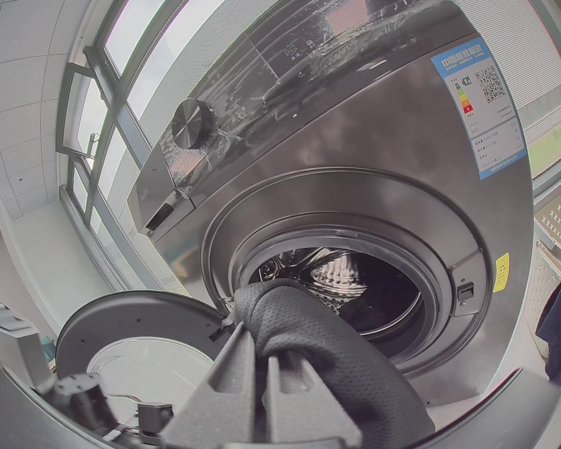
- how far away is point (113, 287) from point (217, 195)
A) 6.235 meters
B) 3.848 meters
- B
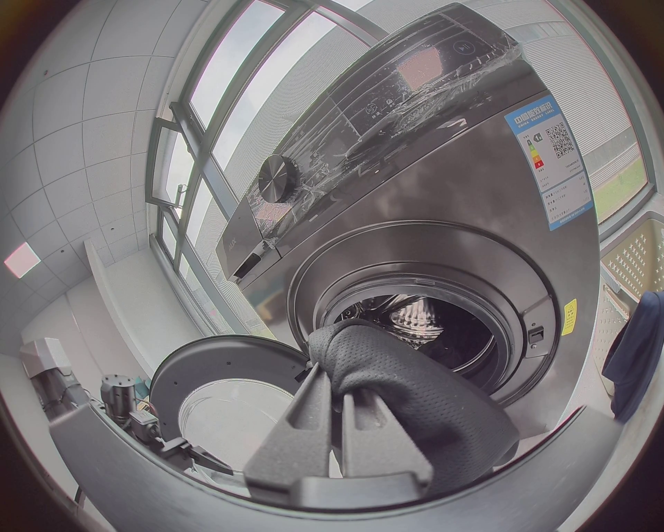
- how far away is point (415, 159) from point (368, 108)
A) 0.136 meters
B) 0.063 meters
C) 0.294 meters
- B
